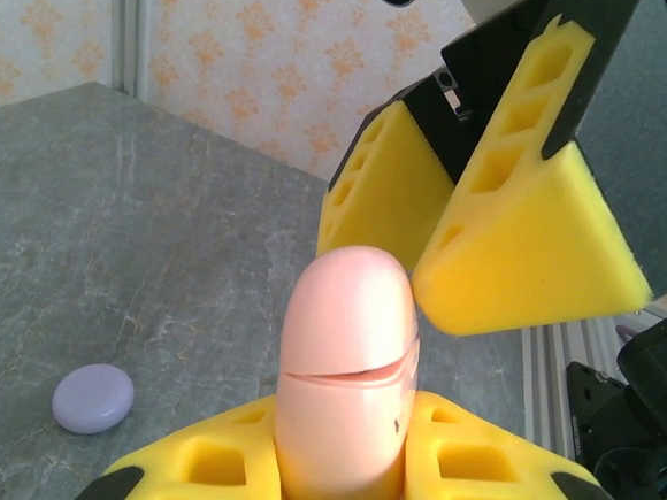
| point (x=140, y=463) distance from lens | 2.6 in |
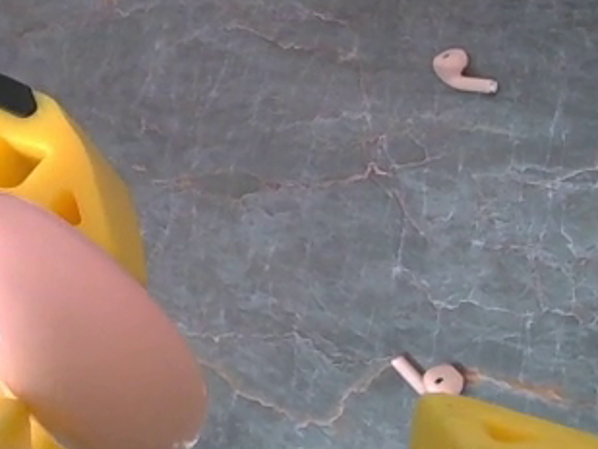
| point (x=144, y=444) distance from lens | 3.9 in |
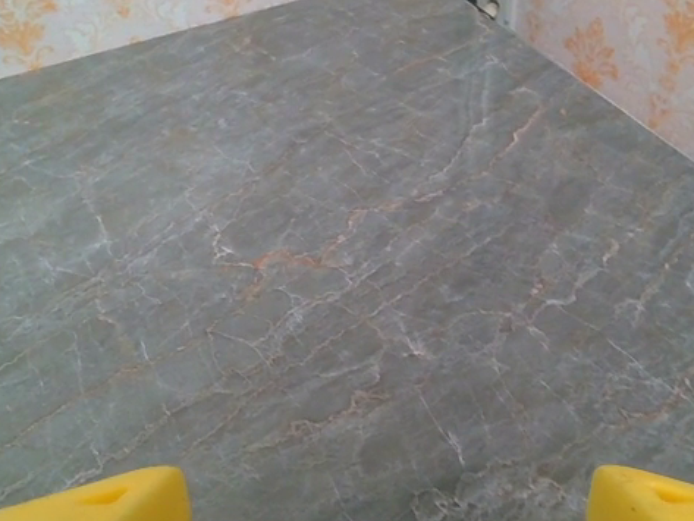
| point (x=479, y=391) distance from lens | 7.8 in |
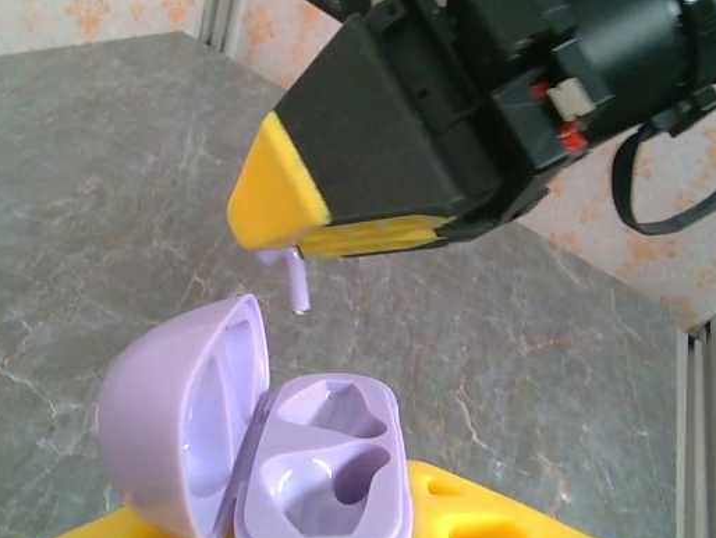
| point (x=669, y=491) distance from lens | 15.5 in |
